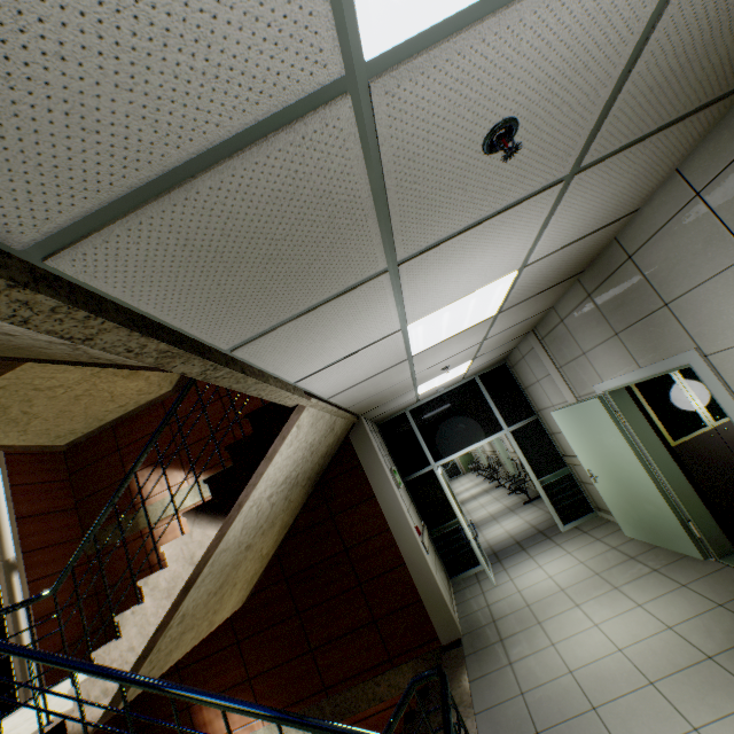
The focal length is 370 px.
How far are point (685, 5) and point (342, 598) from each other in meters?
6.23

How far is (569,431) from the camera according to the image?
5.62 m

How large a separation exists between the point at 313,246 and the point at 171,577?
306 cm

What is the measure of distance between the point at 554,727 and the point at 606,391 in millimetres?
3345

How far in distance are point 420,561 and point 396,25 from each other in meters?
5.65

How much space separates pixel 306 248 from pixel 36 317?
875 mm

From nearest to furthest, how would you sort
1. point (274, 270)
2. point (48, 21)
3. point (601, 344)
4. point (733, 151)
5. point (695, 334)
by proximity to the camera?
point (48, 21) < point (274, 270) < point (733, 151) < point (695, 334) < point (601, 344)

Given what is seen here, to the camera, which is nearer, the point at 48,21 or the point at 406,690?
the point at 48,21

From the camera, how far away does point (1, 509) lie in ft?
17.2

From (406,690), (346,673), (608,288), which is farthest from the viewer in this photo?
(346,673)

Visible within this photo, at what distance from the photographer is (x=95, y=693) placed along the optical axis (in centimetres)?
293

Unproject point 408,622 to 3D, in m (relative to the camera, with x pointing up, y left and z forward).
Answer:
(-3.53, -0.58, 5.08)

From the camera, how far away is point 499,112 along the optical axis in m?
1.25

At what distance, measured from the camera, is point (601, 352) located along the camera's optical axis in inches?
165

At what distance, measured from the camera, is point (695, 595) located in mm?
3643

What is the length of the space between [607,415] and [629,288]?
1.90 m

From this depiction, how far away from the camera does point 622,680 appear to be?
3.10 m

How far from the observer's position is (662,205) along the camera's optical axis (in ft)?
8.58

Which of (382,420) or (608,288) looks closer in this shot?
(608,288)

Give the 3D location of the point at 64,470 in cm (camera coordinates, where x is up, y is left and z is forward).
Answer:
(-179, 520, 632)

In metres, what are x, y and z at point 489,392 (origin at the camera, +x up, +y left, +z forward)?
(-0.53, -2.49, 7.48)

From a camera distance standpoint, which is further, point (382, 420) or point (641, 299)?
point (382, 420)

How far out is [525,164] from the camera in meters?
1.59
